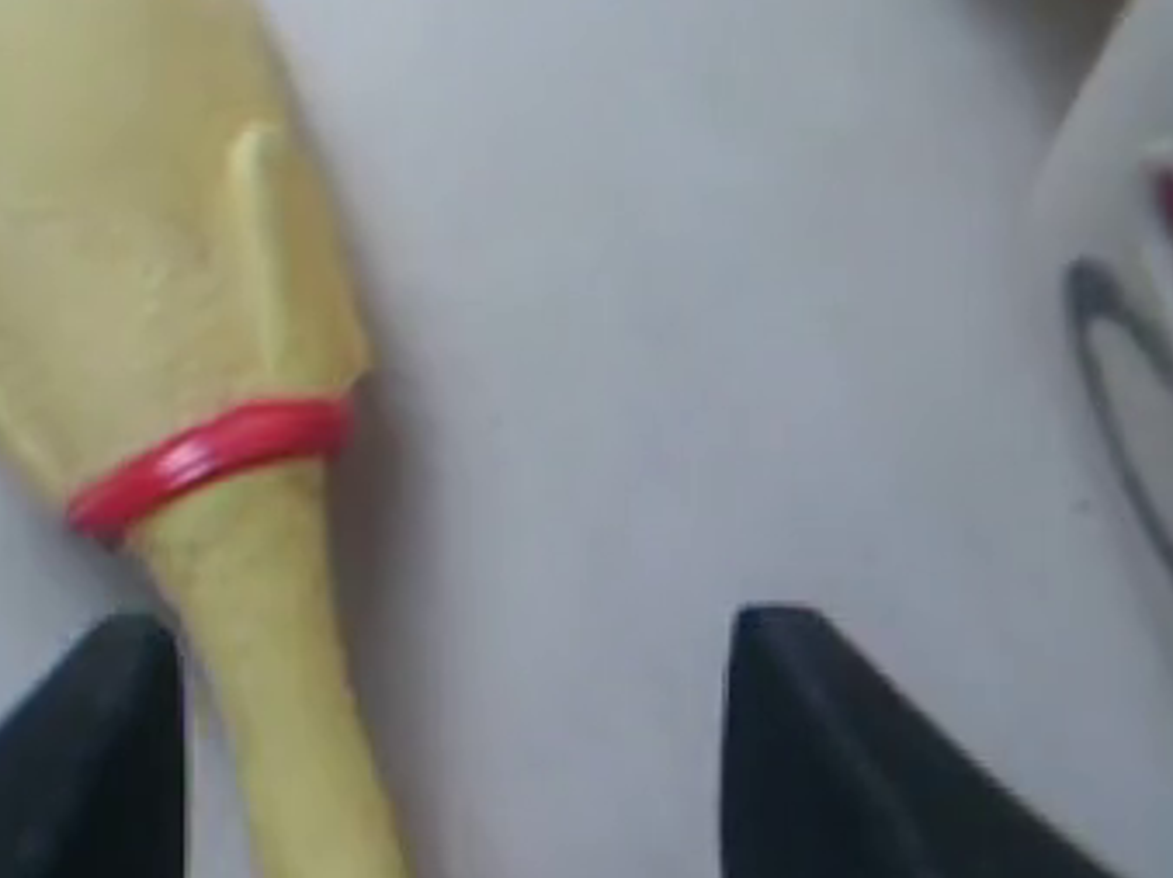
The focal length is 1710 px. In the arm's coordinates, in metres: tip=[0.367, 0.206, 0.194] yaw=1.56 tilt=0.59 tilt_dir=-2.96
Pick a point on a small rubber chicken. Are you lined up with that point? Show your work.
Small rubber chicken: pixel (85, 185)
Spot straight below the gripper: (568, 687)
Error right in the image ≈ -0.080 m
Error up in the image ≈ 0.084 m
Image right, in the arm's axes = (cos(yaw), sin(yaw)) = (cos(1.56), sin(1.56)) = (0.011, 1.000)
Image up, in the arm's axes = (-sin(yaw), cos(yaw)) = (-1.000, 0.011)
Move = error right × image right + error up × image up = -0.080 × (0.011, 1.000) + 0.084 × (-1.000, 0.011) = (-0.085, -0.079) m
Goal = tip + move = (0.367, 0.206) + (-0.085, -0.079) = (0.282, 0.127) m
Length of the move = √((-0.085)² + (-0.079)²) = 0.116 m
Lined up (within 0.02 m)? 0.116 ≥ 0.02, so no
